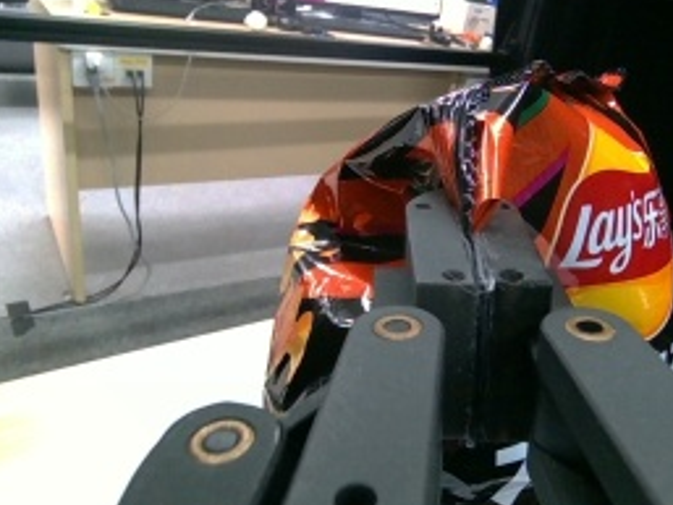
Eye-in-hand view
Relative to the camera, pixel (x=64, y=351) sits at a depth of 1471 mm.
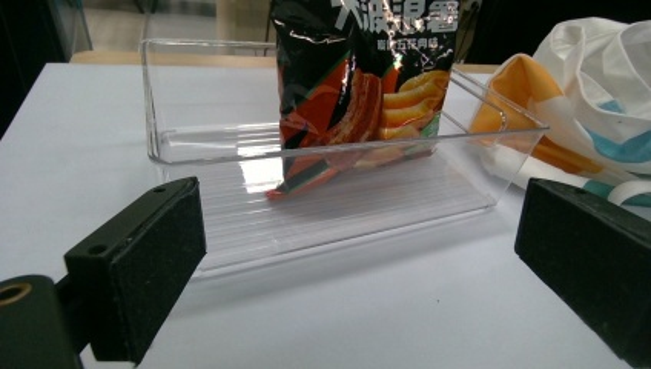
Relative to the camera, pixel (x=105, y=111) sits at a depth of 297 mm.
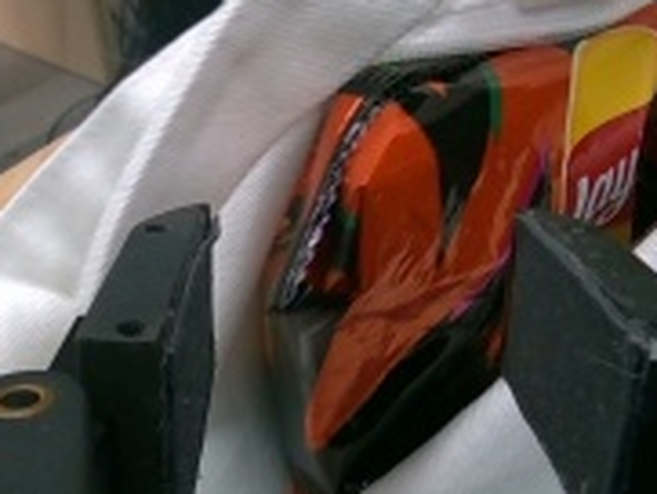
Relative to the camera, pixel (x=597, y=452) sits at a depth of 83 mm.
